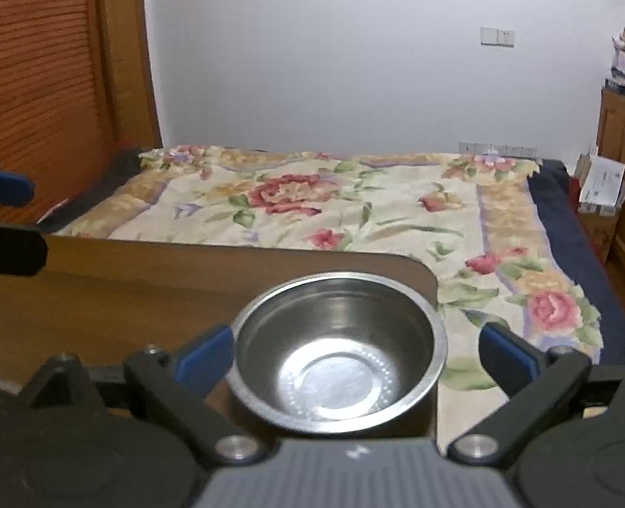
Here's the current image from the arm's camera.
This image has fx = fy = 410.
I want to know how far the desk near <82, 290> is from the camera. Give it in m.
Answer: 0.377 metres
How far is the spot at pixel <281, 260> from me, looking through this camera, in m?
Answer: 0.391 metres
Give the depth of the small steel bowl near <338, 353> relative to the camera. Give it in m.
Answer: 0.279 metres
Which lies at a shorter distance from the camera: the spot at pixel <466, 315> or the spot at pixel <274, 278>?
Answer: The spot at pixel <274, 278>
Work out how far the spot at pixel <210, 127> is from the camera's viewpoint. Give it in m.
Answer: 2.305 metres
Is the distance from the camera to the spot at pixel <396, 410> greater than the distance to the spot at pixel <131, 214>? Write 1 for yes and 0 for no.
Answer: 0
